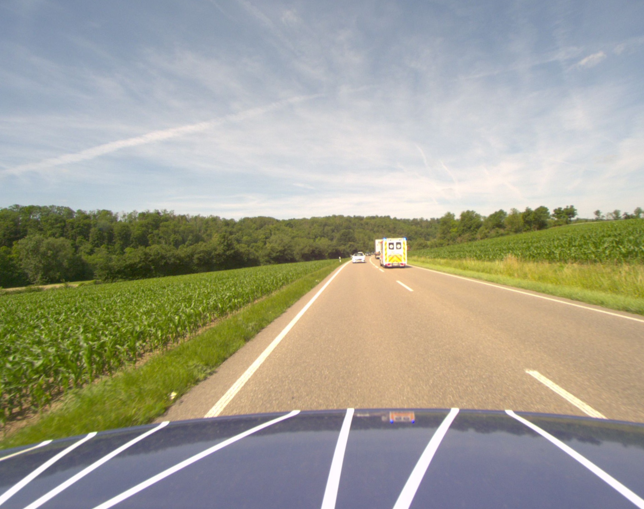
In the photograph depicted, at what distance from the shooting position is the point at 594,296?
27.4ft

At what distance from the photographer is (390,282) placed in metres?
16.1

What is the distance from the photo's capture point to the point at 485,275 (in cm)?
1564

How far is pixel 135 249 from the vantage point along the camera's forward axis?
84816 millimetres

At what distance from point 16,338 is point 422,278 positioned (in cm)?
1724

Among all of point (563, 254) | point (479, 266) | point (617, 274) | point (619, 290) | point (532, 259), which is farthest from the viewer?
point (479, 266)

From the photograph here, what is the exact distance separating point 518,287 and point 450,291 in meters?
2.53

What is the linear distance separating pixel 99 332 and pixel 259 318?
5148 mm

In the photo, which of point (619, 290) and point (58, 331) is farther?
point (58, 331)

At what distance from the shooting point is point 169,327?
8.68 meters

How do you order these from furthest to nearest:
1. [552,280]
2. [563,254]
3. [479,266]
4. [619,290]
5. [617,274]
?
[479,266] → [563,254] → [552,280] → [617,274] → [619,290]

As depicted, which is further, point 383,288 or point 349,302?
point 383,288

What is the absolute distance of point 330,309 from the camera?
9.09 m

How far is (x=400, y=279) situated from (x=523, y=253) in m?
9.40

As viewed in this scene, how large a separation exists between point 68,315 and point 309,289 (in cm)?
1162

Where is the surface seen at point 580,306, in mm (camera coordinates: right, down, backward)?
(7050, 1405, -7746)

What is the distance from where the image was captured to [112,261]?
255ft

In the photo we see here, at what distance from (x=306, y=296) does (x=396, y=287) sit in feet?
13.7

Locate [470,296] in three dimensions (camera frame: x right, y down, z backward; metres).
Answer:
(5.22, 1.45, -10.30)

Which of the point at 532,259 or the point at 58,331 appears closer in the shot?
the point at 58,331

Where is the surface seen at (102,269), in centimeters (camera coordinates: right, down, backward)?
(-4999, 347, -7696)

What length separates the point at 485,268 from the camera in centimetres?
1953

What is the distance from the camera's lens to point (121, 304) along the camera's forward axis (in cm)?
1836
